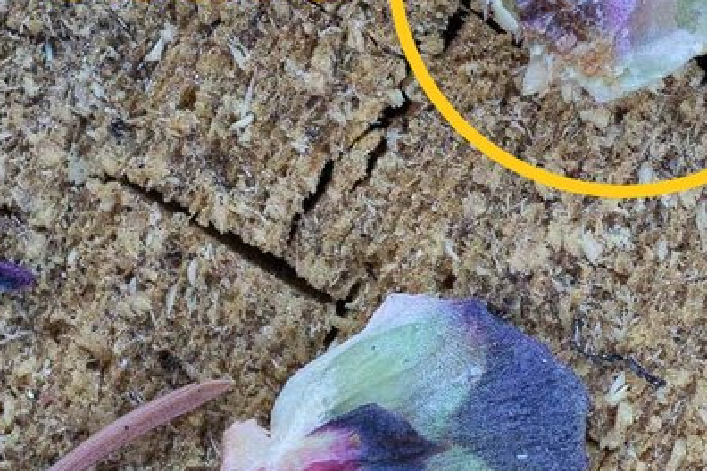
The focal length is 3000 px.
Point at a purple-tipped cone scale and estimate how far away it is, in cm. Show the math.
Position in the image: (422, 445)
Edge pixels: (222, 462), (586, 423)
Size in the image = sqrt((586 - 222)^2 + (462 - 423)^2) = 366 px
Actual size ≈ 1.9 cm
Depth = focal length * actual size / size in the image = 3000 * 1.9 / 366 = 15.6 cm
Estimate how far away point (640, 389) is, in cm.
16.0
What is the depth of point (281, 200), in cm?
16.0
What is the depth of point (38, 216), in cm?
15.9
